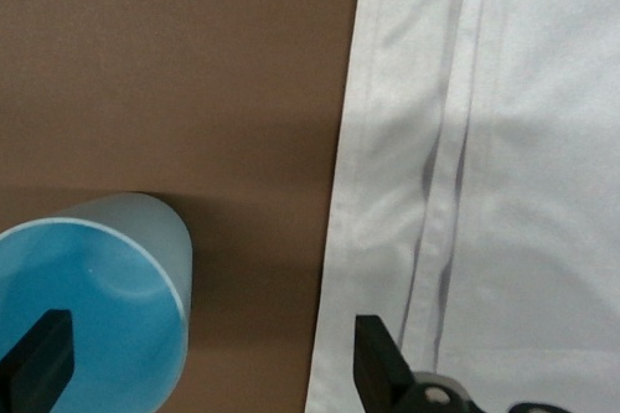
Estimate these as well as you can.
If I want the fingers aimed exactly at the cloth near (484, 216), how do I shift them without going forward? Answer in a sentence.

Lining the jaws up with the cloth requires a translation of 4.8 in to the right and 1.1 in up.

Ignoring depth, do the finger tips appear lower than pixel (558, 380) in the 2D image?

No.

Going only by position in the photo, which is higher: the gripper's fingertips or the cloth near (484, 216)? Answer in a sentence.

The cloth near (484, 216) is higher in the photo.

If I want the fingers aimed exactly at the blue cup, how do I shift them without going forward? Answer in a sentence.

Lining the jaws up with the blue cup requires a translation of 2.2 in to the left and 0.2 in up.

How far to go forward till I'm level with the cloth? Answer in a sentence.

Counting only the direction the gripper points, the cloth is ahead of the jaw tips by 2.4 in.

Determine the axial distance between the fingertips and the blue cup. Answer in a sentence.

Only counting the approach direction, the blue cup is forward of the fingertip plane by 2.8 in.

